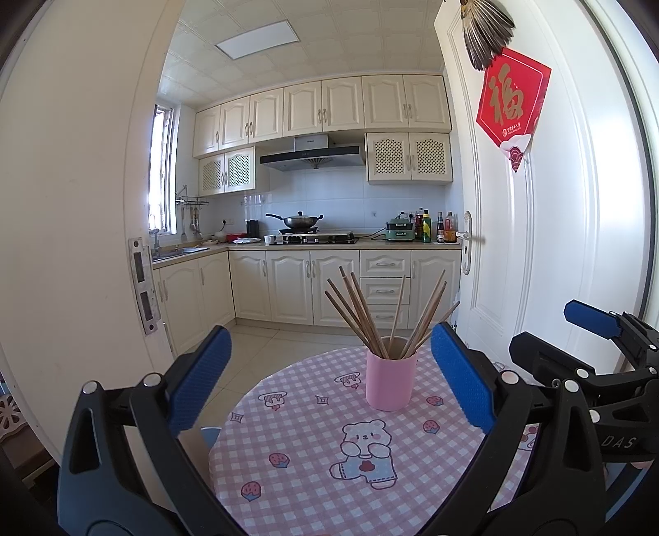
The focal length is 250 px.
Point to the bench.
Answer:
[313, 487]

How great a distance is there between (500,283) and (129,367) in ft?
3.00

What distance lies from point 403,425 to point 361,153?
2.04m

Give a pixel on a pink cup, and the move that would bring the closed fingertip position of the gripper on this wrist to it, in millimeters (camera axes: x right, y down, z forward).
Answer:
[391,382], offset (91, 160, 215)

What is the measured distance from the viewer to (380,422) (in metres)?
0.33

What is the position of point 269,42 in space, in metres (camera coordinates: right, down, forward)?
(-0.447, -1.522, 1.319)

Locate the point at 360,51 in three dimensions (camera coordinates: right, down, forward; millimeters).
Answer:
(223, -1582, 1512)

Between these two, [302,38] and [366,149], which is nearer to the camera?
[302,38]

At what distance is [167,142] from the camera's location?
6.656 ft

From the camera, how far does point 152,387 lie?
61 mm

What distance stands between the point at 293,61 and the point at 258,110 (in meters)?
0.64

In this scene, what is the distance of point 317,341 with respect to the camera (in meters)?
2.01

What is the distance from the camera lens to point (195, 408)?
74mm

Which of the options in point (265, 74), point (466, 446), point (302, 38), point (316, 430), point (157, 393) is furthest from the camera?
point (265, 74)

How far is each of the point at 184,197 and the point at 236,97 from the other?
116.2 cm

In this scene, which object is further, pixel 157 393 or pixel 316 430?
pixel 316 430

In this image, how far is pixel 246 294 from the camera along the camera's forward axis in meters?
2.25

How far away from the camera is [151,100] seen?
0.26 metres

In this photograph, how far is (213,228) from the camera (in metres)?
2.75
